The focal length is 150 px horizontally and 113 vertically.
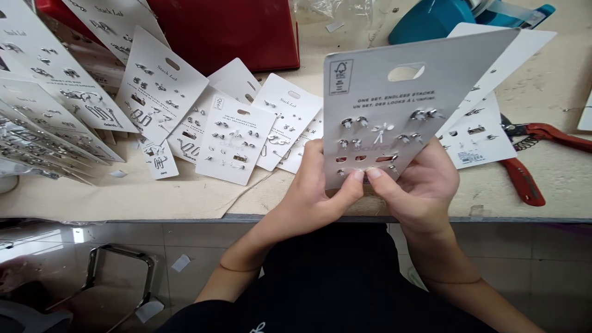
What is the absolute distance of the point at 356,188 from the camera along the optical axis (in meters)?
0.117

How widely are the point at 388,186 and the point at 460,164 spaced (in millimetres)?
137

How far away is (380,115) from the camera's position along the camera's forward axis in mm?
82

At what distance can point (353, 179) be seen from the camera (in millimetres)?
123

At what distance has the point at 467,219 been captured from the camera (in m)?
0.194

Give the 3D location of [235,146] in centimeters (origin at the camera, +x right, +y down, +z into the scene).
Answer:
(-8.0, -3.3, 18.3)

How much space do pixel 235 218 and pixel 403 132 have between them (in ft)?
0.810

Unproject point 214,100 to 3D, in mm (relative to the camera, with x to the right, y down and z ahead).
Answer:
(-93, -96, 160)

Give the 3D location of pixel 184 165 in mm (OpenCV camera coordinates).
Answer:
(-173, -1, 219)

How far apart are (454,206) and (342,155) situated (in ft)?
0.689

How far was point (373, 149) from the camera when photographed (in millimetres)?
105

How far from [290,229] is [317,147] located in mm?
102

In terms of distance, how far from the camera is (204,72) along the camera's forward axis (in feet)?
0.558

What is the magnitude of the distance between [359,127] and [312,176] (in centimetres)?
5.4

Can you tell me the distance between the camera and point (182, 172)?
22.0 centimetres

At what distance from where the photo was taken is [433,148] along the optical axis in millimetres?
104

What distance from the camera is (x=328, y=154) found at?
0.108 m
